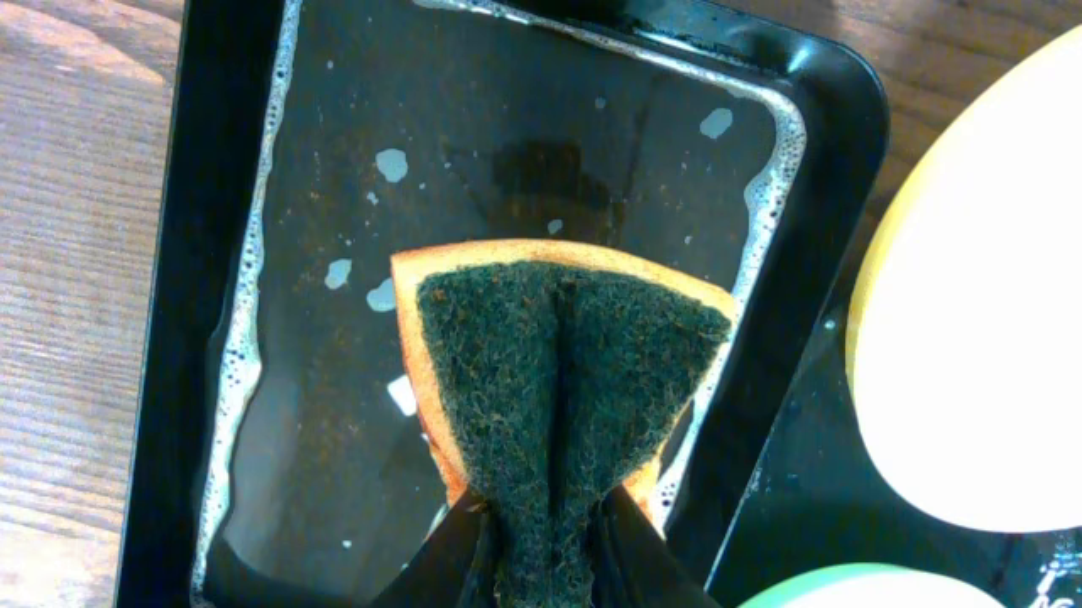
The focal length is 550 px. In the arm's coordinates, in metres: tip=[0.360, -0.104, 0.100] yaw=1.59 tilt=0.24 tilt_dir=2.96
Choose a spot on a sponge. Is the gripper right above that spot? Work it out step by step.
Sponge: pixel (567, 372)
Where the gripper would land: (541, 499)
Offset right in the picture ≈ 0.004 m
Offset up in the picture ≈ 0.024 m
Picture right, in the arm's axes = (cos(yaw), sin(yaw)) = (cos(1.59), sin(1.59)) = (-0.019, 1.000)
Picture up, in the arm's axes = (-sin(yaw), cos(yaw)) = (-1.000, -0.019)
Move = offset right * picture right + offset up * picture up = 0.004 * (-0.019, 1.000) + 0.024 * (-1.000, -0.019) = (-0.024, 0.004) m
New position = tip + move = (0.360, -0.104) + (-0.024, 0.004) = (0.336, -0.100) m
Distance to move = sqrt((-0.024)^2 + 0.004^2) = 0.024 m
Lined up (within 0.02 m)? 0.024 >= 0.02, so no
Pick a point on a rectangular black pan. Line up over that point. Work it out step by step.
Rectangular black pan: pixel (340, 203)
Where the gripper would land: (541, 499)
Offset right in the picture ≈ -0.063 m
Offset up in the picture ≈ 0.046 m
Picture right, in the arm's axes = (cos(yaw), sin(yaw)) = (cos(1.59), sin(1.59)) = (-0.019, 1.000)
Picture up, in the arm's axes = (-sin(yaw), cos(yaw)) = (-1.000, -0.019)
Move = offset right * picture right + offset up * picture up = -0.063 * (-0.019, 1.000) + 0.046 * (-1.000, -0.019) = (-0.045, -0.064) m
New position = tip + move = (0.360, -0.104) + (-0.045, -0.064) = (0.315, -0.168) m
Distance to move = sqrt((-0.045)^2 + (-0.064)^2) = 0.078 m
Lined up before moving (within 0.02 m)? 0.078 >= 0.02, so no
